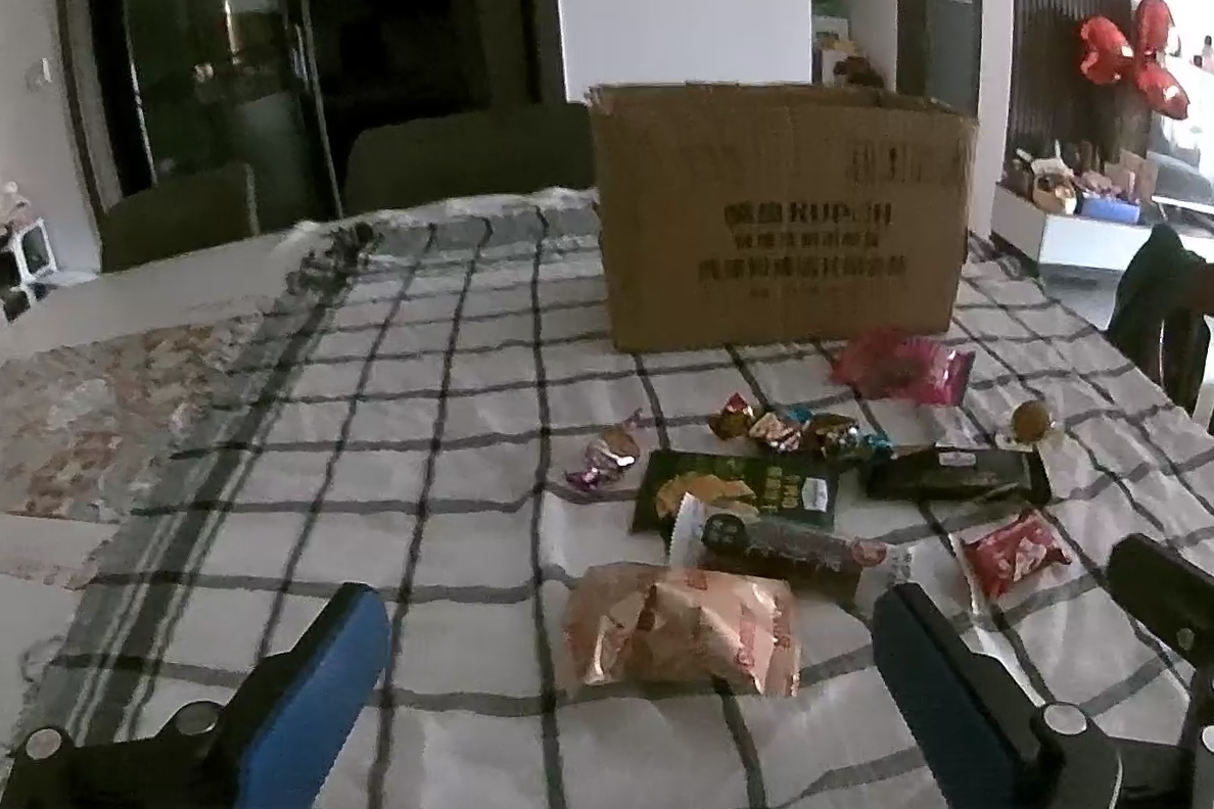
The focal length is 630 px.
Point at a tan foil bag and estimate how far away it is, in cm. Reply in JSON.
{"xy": [684, 630], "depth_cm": 18.1}
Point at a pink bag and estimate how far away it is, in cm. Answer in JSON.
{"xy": [903, 365], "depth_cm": 33.3}
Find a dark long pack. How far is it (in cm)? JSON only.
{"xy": [954, 477], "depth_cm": 26.0}
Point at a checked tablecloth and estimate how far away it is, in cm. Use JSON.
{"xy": [454, 497], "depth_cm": 28.9}
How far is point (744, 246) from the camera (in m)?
0.347
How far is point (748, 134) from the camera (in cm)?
30.8
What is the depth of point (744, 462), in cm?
28.2
